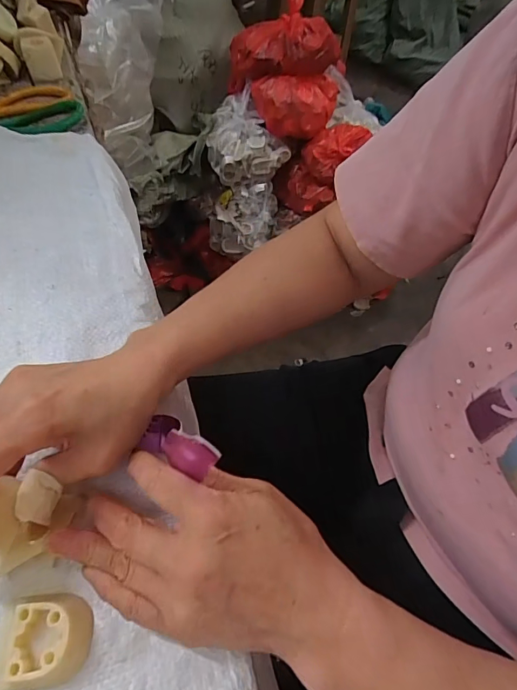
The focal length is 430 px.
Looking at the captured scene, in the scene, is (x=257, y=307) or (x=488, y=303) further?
(x=257, y=307)

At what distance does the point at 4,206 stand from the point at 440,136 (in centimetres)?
37.4

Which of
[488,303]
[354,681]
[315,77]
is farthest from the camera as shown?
[315,77]

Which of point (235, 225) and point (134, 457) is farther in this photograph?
point (235, 225)

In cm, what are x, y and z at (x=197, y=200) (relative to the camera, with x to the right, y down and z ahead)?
(-17.9, -42.5, 121.5)

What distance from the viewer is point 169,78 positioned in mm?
1123

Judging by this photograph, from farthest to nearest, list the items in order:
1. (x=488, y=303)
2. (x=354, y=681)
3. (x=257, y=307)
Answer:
(x=257, y=307) > (x=488, y=303) > (x=354, y=681)

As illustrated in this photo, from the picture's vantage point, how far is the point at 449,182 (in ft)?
0.79

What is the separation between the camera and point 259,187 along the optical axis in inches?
45.08

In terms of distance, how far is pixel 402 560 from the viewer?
0.34 metres

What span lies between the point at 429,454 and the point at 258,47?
1.12 meters

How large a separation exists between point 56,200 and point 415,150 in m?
0.33

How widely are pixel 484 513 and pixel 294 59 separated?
1.11m

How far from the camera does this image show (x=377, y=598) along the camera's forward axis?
22.9 centimetres

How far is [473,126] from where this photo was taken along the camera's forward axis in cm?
22.1

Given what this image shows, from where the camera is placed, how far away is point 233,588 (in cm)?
21.2

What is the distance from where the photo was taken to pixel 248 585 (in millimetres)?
214

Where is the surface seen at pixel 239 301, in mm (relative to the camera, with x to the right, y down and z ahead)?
(-14, -31, 290)

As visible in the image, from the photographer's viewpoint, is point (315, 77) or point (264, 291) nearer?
point (264, 291)

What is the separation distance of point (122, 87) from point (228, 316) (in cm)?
89.9

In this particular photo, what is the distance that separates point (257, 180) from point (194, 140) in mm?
202

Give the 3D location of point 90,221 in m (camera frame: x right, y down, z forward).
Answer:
(-0.158, -0.117, 0.392)

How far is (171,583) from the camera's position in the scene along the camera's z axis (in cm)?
21.6
